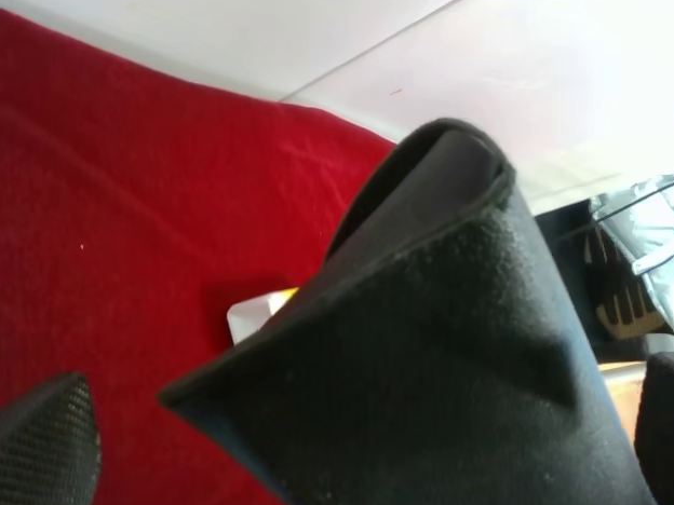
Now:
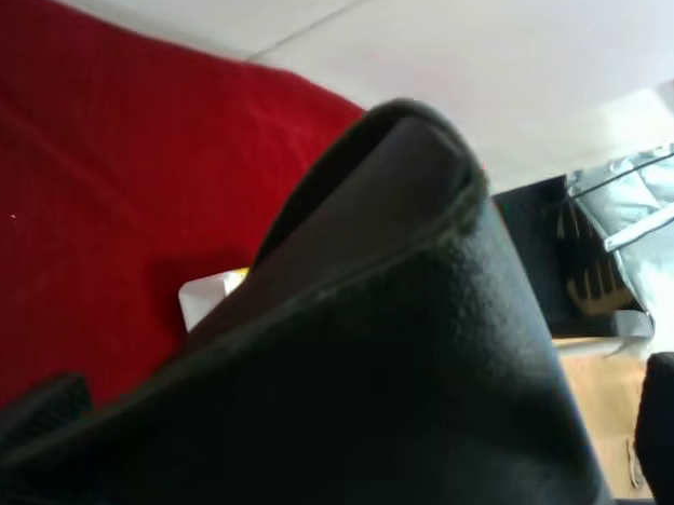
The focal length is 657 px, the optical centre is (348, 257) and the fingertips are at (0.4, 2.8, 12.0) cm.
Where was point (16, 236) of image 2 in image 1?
[85, 264]
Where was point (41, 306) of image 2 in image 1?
[108, 327]
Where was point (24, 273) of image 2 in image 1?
[92, 297]
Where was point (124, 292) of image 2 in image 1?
[180, 314]
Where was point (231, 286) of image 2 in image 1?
[275, 304]
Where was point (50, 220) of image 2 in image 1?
[113, 250]
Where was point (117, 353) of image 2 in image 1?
[174, 369]
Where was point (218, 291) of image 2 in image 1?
[263, 310]
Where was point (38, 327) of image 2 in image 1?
[106, 346]
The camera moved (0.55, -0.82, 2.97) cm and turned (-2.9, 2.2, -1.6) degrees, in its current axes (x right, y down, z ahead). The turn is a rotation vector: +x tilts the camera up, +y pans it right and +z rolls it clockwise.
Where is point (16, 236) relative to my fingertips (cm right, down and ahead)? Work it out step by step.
Same point in image 1: (85, 264)
Lens distortion: small
With the camera's turn undone = (85, 264) rotated by (2.9, -2.2, 1.6) degrees = (55, 223)
Shift in x = 55 − 16 = 39 px
Pixels from centre = 55 − 348 = -293 px
Depth = (focal length × move right − pixels from centre × move ahead) ÷ shift = (657 × 0.55 − (-293) × 2.97) ÷ 39 = (361.35 − (-870.21)) ÷ 39 = 1231.56 ÷ 39 = 31.6 cm
Right of the camera ≈ -15.7 cm
Down from the camera ≈ -1.0 cm
From the fingertips = (right, down, depth) − fingertips = (-15.7, -1.0, 31.6) − (0.4, 2.8, 12.0) = (-16.1, -3.8, 19.6) cm
Between the fingers? no
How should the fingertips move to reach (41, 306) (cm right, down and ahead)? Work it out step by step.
Same point in image 1: (108, 327)
Lens distortion: small
With the camera's turn undone = (108, 327) rotated by (2.9, -2.2, 1.6) degrees = (79, 287)
Shift in x = 79 − 41 = 38 px
Pixels from centre = 79 − 348 = -269 px
Depth = (focal length × move right − pixels from centre × move ahead) ÷ shift = (657 × 0.55 − (-269) × 2.97) ÷ 38 = (361.35 − (-798.93)) ÷ 38 = 1160.28 ÷ 38 = 30.5 cm
Right of the camera ≈ -14.0 cm
Down from the camera ≈ 2.3 cm
From the fingertips = (right, down, depth) − fingertips = (-14.0, 2.3, 30.5) − (0.4, 2.8, 12.0) = (-14.4, -0.5, 18.5) cm
Between the fingers? no
